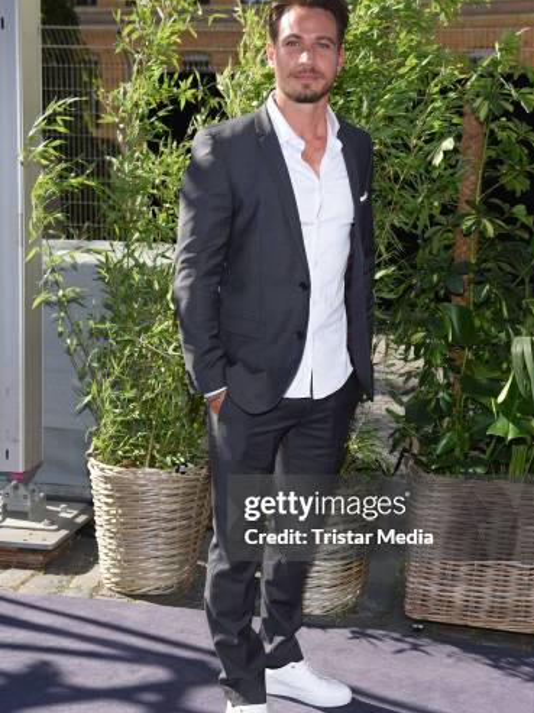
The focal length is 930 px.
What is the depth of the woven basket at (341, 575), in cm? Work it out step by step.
Edges: (350, 521), (325, 618)
Physical span ≈ 31.1 cm
Apparent span = √((350 − 325)² + (618 − 521)²) = 100 px
Depth = focal length × physical span / apparent span = 930 × 31.1 / 100 = 289.2 cm
